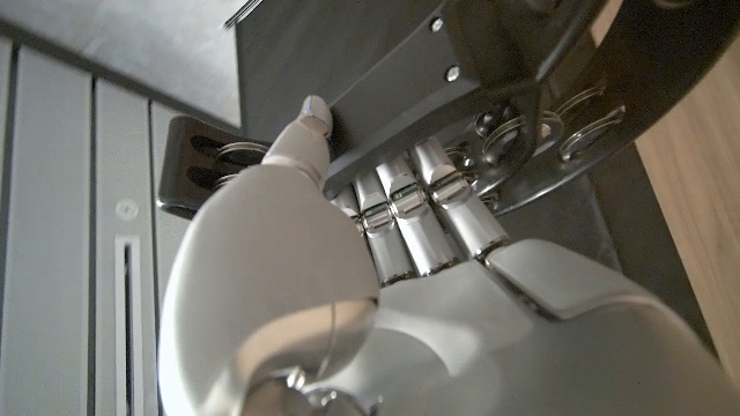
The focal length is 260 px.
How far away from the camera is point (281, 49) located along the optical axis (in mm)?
743
